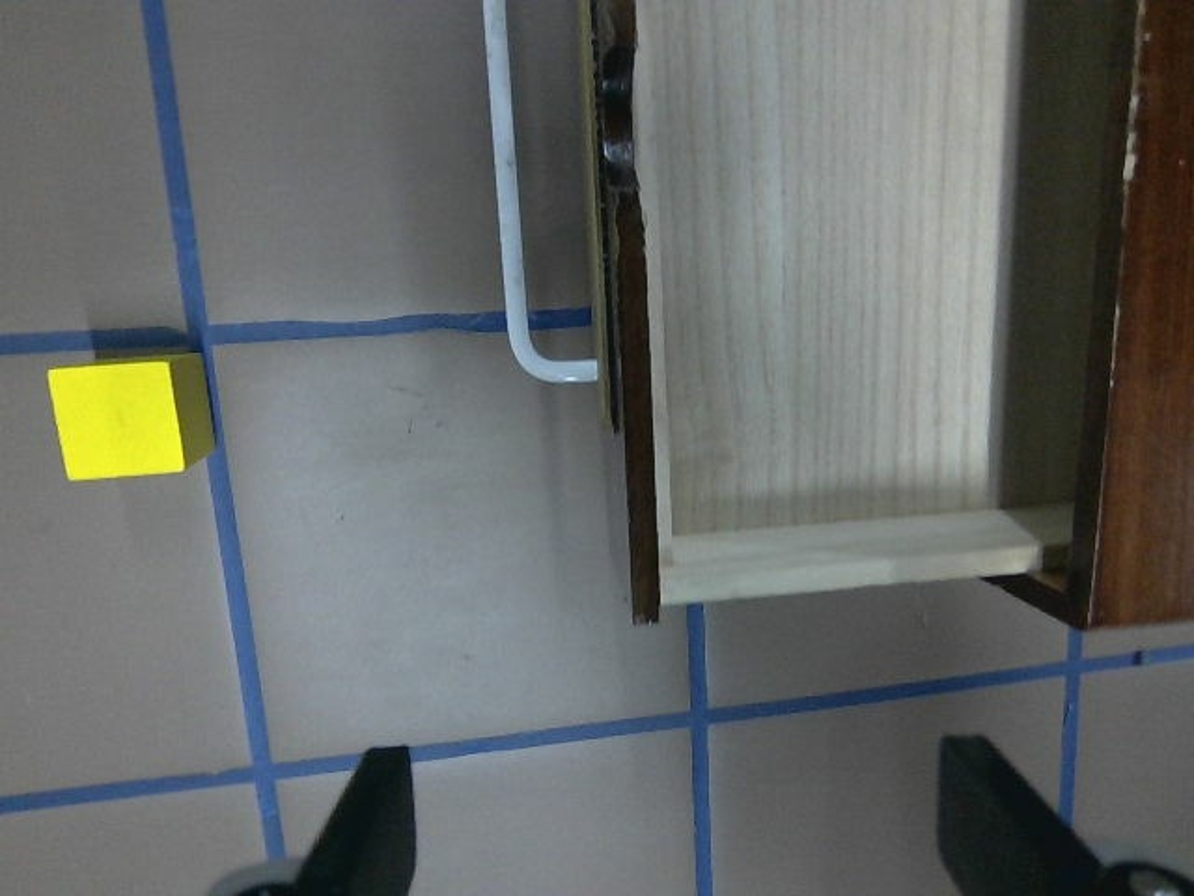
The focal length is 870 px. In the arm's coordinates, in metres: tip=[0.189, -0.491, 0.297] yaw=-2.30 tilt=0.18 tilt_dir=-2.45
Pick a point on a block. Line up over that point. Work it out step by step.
Block: at (131, 415)
Where the gripper would land: (528, 482)
Error right in the image ~ -0.174 m
Error up in the image ~ 0.048 m
Image right, in the arm's axes = (cos(yaw), sin(yaw)) = (cos(-2.30), sin(-2.30)) = (-0.666, -0.746)
Image up, in the arm's axes = (-sin(yaw), cos(yaw)) = (0.746, -0.666)
Move = error right * image right + error up * image up = -0.174 * (-0.666, -0.746) + 0.048 * (0.746, -0.666) = (0.152, 0.098) m
Goal = tip + move = (0.189, -0.491) + (0.152, 0.098) = (0.341, -0.393) m
Length of the move = sqrt(0.152**2 + 0.098**2) = 0.181 m
Lined up before moving (within 0.02 m)? 0.181 >= 0.02, so no
